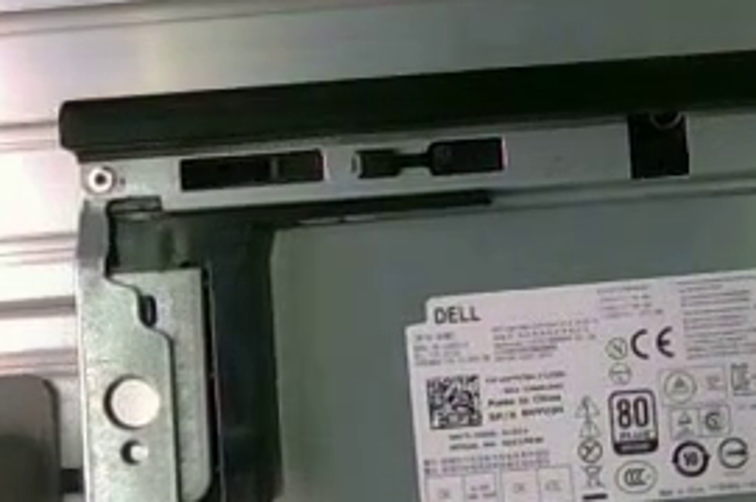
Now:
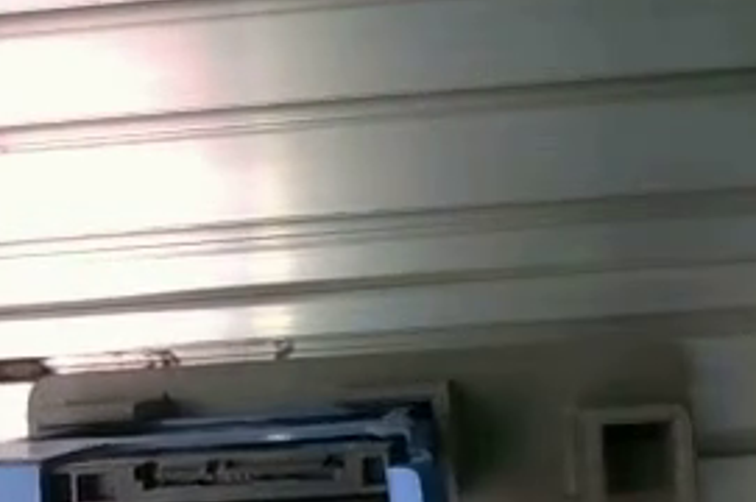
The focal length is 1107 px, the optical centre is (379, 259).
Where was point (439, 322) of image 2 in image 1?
out of view
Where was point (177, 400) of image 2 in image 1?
out of view
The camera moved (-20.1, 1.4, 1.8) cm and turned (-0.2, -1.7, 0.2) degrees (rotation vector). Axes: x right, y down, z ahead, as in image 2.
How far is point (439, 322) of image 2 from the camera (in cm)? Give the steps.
Match in image 1: out of view, so can't triangulate
Depth ≈ 37.0 cm
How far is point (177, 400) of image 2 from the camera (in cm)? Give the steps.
Match in image 1: out of view, so can't triangulate
Depth ≈ 36.6 cm
